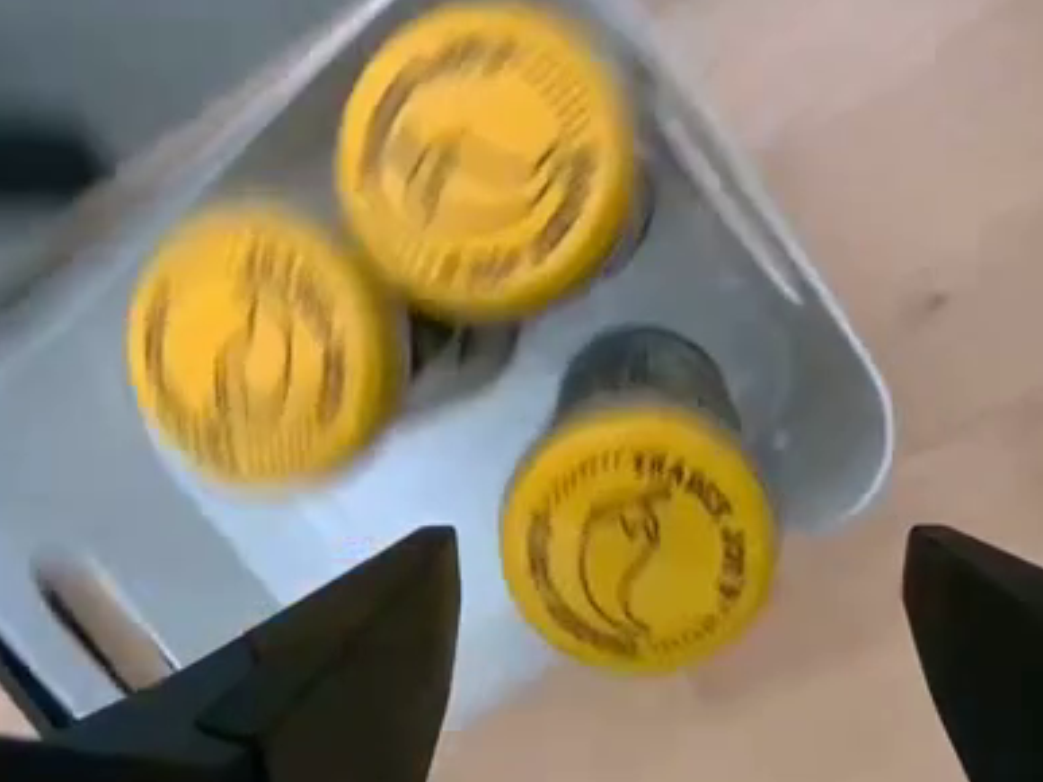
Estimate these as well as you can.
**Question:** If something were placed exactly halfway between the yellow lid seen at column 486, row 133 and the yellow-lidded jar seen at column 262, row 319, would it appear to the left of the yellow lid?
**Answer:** Yes

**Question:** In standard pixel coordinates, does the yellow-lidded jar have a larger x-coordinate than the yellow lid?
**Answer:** No

